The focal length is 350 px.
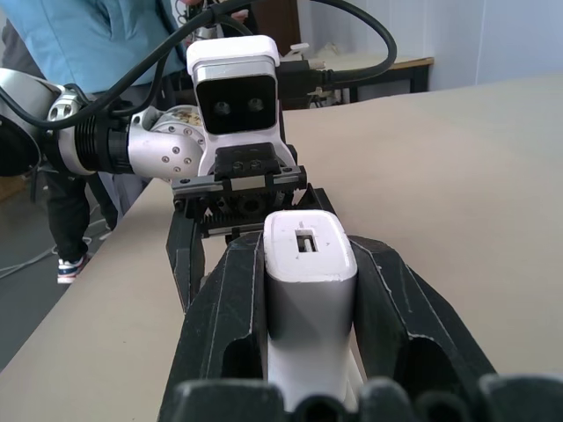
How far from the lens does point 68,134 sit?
268 millimetres

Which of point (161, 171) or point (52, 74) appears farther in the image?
point (52, 74)

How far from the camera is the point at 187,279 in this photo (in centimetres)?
15.5

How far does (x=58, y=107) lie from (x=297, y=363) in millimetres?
271

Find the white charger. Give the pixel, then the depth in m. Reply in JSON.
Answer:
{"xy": [310, 272], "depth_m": 0.078}

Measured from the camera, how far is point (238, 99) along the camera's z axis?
183 millimetres

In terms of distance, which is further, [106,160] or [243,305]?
[106,160]

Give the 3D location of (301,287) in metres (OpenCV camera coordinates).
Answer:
(0.005, 0.017, 0.076)

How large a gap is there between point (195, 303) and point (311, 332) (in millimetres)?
32

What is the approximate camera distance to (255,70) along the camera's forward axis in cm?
17.3

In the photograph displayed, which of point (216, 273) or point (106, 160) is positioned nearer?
point (216, 273)

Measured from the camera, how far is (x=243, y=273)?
73 mm

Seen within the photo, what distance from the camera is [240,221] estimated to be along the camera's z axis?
0.206 m

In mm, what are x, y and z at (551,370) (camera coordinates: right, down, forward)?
(117, 69, 146)

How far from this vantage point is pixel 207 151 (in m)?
0.216

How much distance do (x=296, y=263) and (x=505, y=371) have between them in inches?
5.09

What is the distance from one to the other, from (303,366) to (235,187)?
0.118 meters

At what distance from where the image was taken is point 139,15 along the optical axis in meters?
0.909
